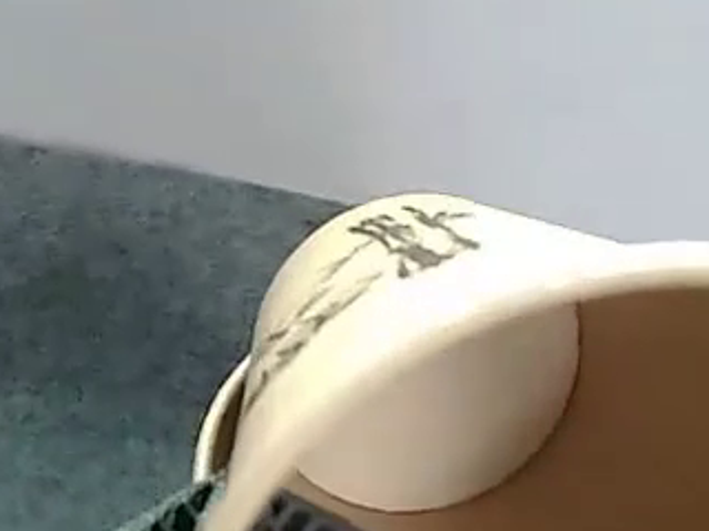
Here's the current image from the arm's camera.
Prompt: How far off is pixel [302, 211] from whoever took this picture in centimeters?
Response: 39.7 centimeters.

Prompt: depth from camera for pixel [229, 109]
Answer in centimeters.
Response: 41.1 centimeters.

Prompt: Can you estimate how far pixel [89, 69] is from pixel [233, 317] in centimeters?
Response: 12.4 centimeters

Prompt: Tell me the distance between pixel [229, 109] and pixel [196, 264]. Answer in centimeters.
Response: It comes to 7.0 centimeters.

